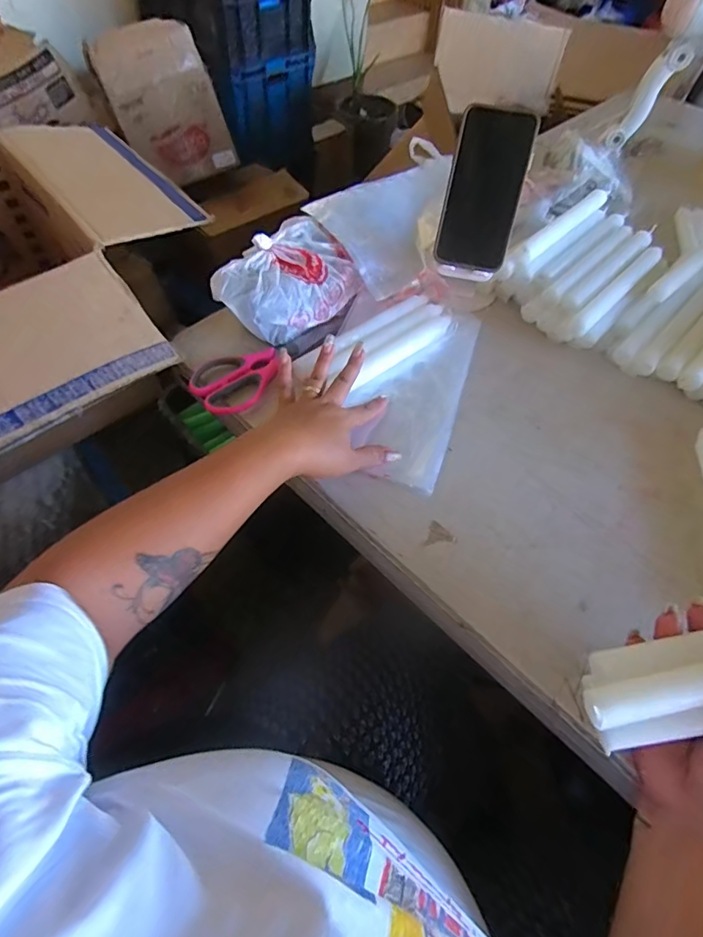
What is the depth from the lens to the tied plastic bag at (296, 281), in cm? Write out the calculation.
Opposite edges: (242, 326), (336, 239)
True size across the line of sight: about 14.4 cm
Size in pixels = sqrt((336 - 242)^2 + (326 - 239)^2) = 128 px
Focal length: about 480 px
Depth = focal length * true size / size in pixels = 480 * 14.4 / 128 = 54.0 cm
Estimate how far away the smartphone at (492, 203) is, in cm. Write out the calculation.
Opposite edges: (502, 107), (460, 279)
True size across the line of sight: about 19.7 cm
Size in pixels = sqrt((502 - 460)^2 + (279 - 107)^2) = 177 px
Depth = focal length * true size / size in pixels = 480 * 19.7 / 177 = 53.4 cm
